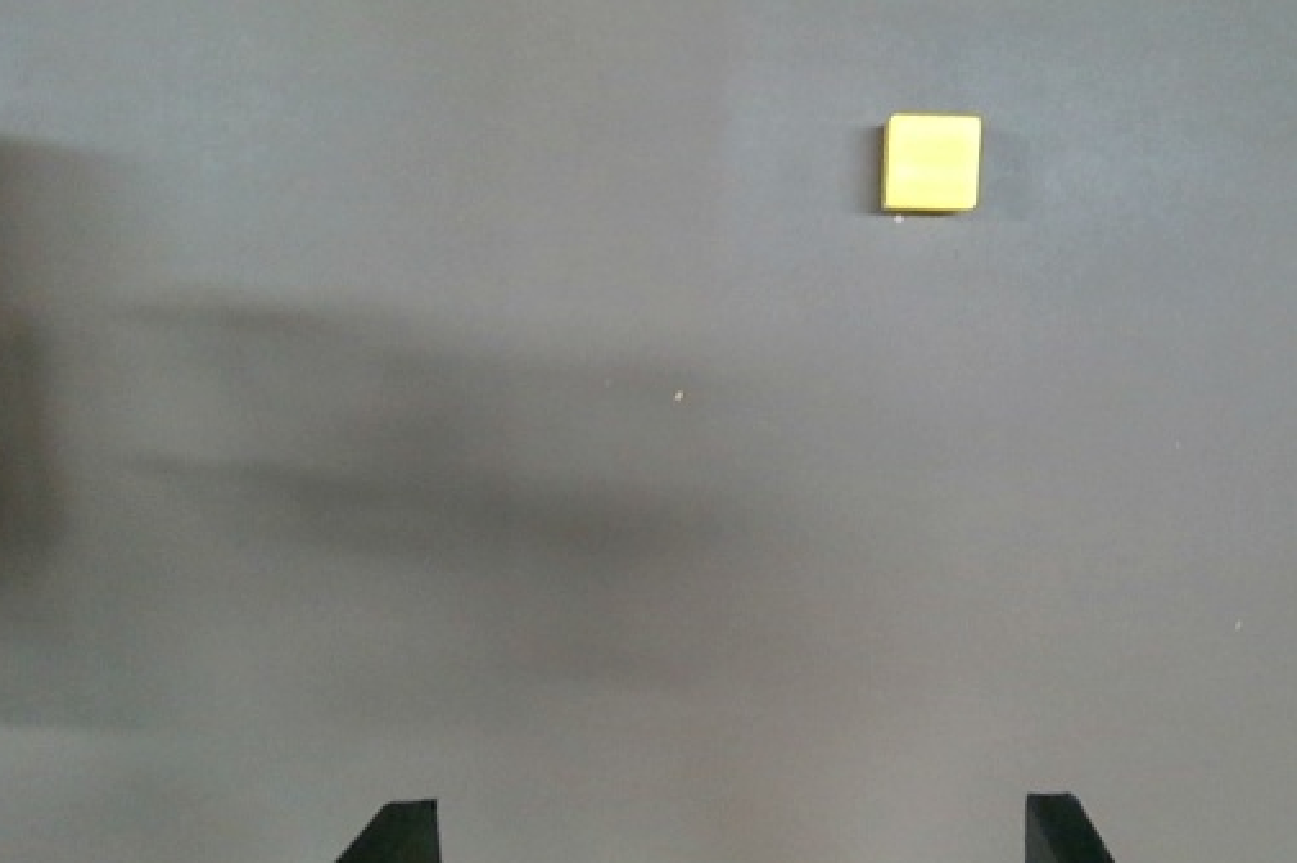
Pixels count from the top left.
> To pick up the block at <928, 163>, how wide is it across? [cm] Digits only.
5.6
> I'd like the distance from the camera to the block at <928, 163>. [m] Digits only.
0.543
